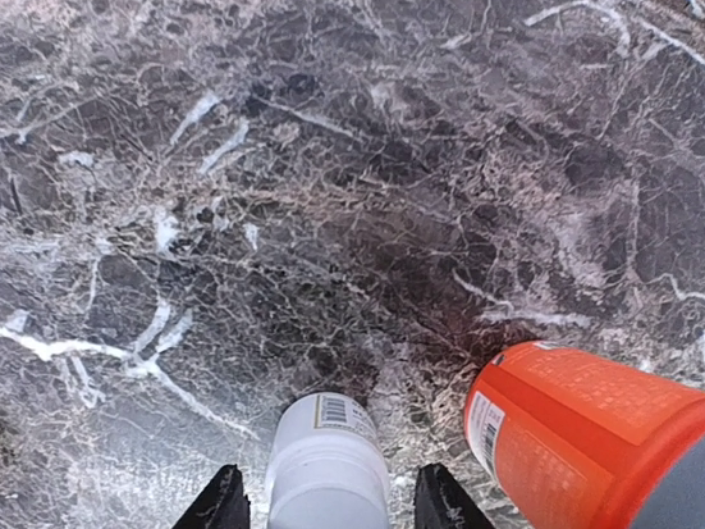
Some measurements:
(1) Is the spot at (213, 190) more distant from the camera than 9.1 centimeters? Answer yes or no.
Solution: yes
(2) Which object has the greater depth, the spot at (595, 523) or the spot at (53, 44)?
Solution: I'd go with the spot at (53, 44).
(3) how far is the spot at (53, 44) from the spot at (49, 145) in real life
Solution: About 4.5 centimeters apart.
(4) Camera distance of the spot at (49, 145)?
Solution: The depth is 13.5 centimeters.
(5) Estimate depth: the spot at (640, 236).
Solution: Estimated at 15.4 centimeters.
(6) How far off is the spot at (172, 419) from whoever took this picture?
Solution: It's 14.1 centimeters away.
(7) What distance is the spot at (475, 332) from the camera at?
Solution: Looks like 14.9 centimeters.
